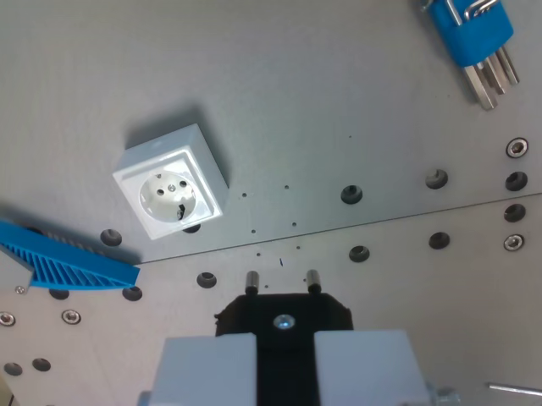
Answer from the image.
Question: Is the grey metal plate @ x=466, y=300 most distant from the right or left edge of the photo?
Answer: left

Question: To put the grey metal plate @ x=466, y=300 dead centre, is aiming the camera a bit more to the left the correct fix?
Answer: no

